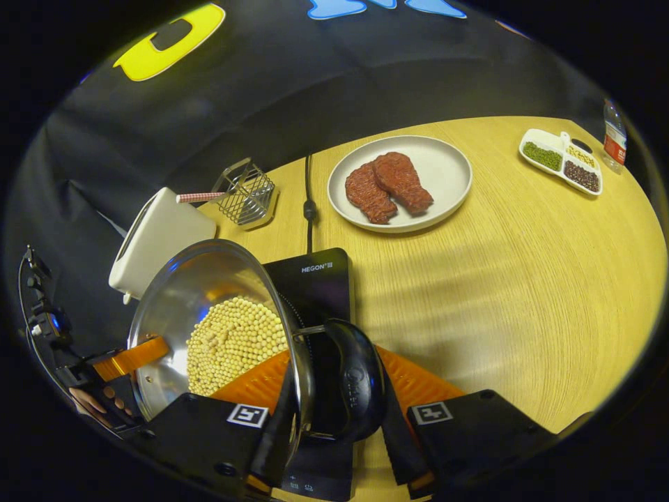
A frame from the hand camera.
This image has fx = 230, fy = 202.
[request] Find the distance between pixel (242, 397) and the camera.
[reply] 7.2 centimeters
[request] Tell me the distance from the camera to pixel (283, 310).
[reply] 11.5 centimeters
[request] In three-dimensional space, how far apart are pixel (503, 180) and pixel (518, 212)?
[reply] 6.5 centimeters
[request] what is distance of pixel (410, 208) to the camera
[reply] 25.1 centimeters
